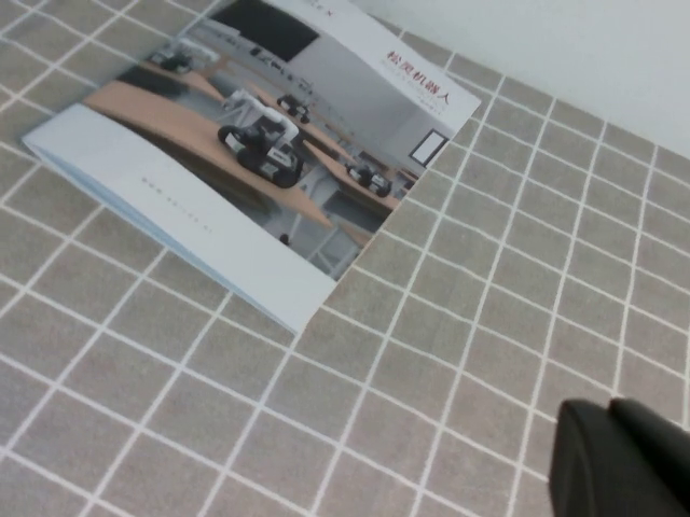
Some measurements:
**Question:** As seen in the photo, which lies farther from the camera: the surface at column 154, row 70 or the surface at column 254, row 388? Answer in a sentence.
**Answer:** Of the pair the surface at column 154, row 70 and the surface at column 254, row 388, the one farther out is the surface at column 154, row 70.

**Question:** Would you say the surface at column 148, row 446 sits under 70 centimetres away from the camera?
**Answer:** Yes.

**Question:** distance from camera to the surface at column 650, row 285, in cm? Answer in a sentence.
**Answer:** The z-distance from the camera to the surface at column 650, row 285 is 48.4 centimetres.

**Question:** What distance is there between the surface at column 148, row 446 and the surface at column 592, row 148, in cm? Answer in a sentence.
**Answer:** Measured point to point, the surface at column 148, row 446 and the surface at column 592, row 148 are 43.4 centimetres apart.

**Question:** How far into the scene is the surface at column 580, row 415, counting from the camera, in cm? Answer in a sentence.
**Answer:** Relative to the camera, the surface at column 580, row 415 sits at a depth of 10.6 centimetres.

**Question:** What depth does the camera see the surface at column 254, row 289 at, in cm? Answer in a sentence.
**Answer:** From the look of it, the surface at column 254, row 289 is 39.7 centimetres from the camera.

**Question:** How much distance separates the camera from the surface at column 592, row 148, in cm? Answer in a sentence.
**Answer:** From the viewpoint of this photo, the surface at column 592, row 148 is 56.1 centimetres away.

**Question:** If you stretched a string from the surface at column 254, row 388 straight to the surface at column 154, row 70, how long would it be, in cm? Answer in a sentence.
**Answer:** As the crow flies, the surface at column 254, row 388 to the surface at column 154, row 70 is 25.3 centimetres.

